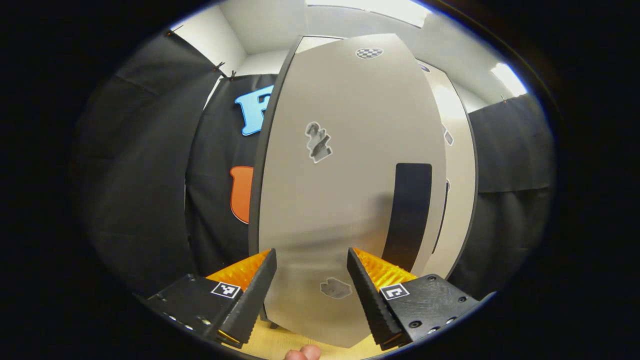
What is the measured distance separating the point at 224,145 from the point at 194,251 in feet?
2.14

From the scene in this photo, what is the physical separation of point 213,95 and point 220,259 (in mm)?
1037

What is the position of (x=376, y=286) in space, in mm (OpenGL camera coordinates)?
(37, -76, -77)

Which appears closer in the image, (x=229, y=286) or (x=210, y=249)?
(x=229, y=286)

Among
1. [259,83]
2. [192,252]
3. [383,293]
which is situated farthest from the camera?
[259,83]

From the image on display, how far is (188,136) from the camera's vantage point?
55.1 centimetres

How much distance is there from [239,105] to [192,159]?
1.343 ft

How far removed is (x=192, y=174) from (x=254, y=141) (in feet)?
1.19

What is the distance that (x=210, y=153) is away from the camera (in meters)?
0.63

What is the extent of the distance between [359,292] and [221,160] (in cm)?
77.1

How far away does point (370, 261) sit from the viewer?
115 mm

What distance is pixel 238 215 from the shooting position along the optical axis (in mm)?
641

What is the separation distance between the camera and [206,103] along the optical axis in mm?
636

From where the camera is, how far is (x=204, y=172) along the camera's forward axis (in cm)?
61.5

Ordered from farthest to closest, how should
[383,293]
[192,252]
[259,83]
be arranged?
1. [259,83]
2. [192,252]
3. [383,293]

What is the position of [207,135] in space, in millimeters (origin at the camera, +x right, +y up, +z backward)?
(-562, 262, -633)

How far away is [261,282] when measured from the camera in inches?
3.55

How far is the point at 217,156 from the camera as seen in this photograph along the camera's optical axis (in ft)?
2.11

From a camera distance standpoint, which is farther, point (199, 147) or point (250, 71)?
point (250, 71)

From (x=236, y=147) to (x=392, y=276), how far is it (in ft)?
2.58

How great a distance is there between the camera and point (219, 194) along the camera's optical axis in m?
0.63

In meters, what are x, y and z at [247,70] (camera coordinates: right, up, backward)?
(-0.481, 0.849, -0.744)

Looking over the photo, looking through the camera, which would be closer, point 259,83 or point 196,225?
point 196,225
